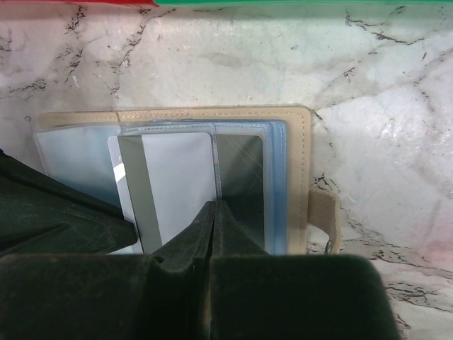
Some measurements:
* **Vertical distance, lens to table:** 13.2 cm
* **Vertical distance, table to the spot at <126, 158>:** 1.7 cm
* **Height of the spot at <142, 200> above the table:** 1.8 cm
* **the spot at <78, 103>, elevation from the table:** 0.0 cm
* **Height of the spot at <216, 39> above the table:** 0.0 cm
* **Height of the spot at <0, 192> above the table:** 5.6 cm
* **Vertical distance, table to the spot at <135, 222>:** 2.0 cm
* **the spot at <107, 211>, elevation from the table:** 2.4 cm
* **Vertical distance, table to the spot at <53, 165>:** 1.6 cm
